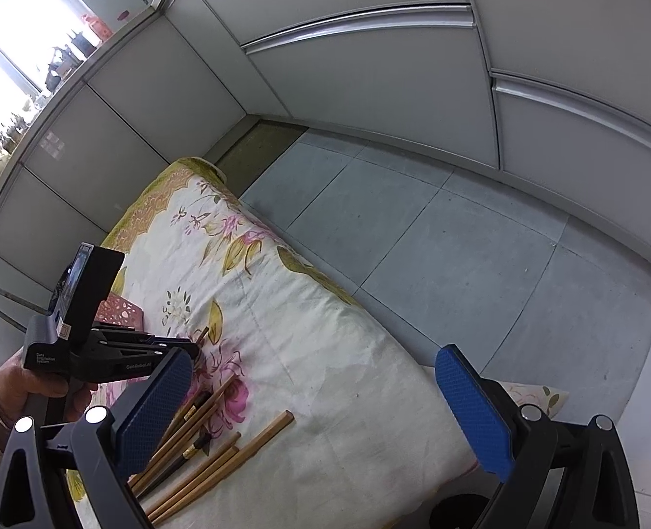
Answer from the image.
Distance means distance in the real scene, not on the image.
point column 351, row 82–point column 318, row 83 distance: 122 millimetres.
point column 232, row 169–point column 208, row 448 distance: 1128 millimetres.
point column 223, row 273–point column 334, row 356 distance: 179 millimetres.
